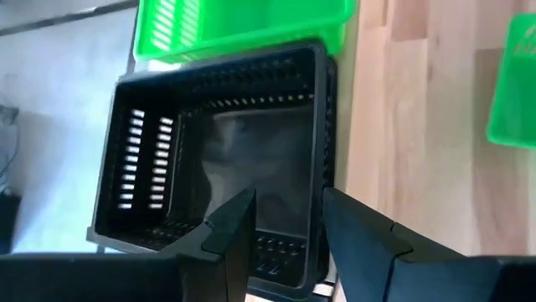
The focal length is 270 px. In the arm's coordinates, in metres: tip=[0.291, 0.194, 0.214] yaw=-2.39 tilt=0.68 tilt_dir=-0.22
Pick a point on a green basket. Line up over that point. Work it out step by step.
Green basket: at (512, 116)
Spot straight below the gripper: (362, 205)
Gap right in the image ≈ 0.151 m
Gap up in the image ≈ 0.086 m
Image right, in the arm's axes = (cos(yaw), sin(yaw)) = (cos(-2.39), sin(-2.39)) = (-0.731, -0.683)
Image up, in the arm's axes = (-sin(yaw), cos(yaw)) = (0.683, -0.731)
Move = gap right × image right + gap up × image up = 0.151 × (-0.731, -0.683) + 0.086 × (0.683, -0.731) = (-0.052, -0.166) m
Target = tip + move = (0.291, 0.194) + (-0.052, -0.166) = (0.239, 0.028) m
Distance to move = √((-0.052)² + (-0.166)²) = 0.174 m
Already lined up (within 0.02 m)? 0.174 ≥ 0.02, so no
